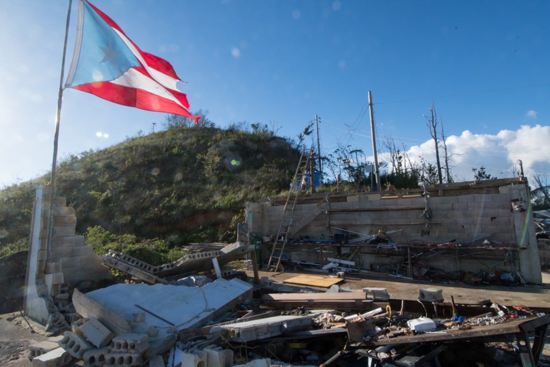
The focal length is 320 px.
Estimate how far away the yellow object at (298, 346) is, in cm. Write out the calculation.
Endpoints: (288, 346), (306, 346)
Real size ~ 27.7 cm
Size in the image = 306 - 288 = 18 px
Depth = focal length * real size / size in the image = 320 * 27.7 / 18 = 492.4 cm
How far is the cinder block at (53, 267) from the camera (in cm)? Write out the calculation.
Endpoints: (45, 267), (61, 267)
Real size ~ 35.3 cm
Size in the image = 61 - 45 = 16 px
Depth = focal length * real size / size in the image = 320 * 35.3 / 16 = 706.0 cm
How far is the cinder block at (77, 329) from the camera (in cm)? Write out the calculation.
Endpoints: (82, 317), (82, 338)
Real size ~ 32.5 cm
Size in the image = 338 - 317 = 21 px
Depth = focal length * real size / size in the image = 320 * 32.5 / 21 = 495.2 cm
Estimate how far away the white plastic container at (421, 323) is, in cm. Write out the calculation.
Endpoints: (407, 326), (435, 323)
Real size ~ 38.8 cm
Size in the image = sqrt((435 - 407)**2 + (326 - 323)**2) = 28 px
Depth = focal length * real size / size in the image = 320 * 38.8 / 28 = 443.4 cm
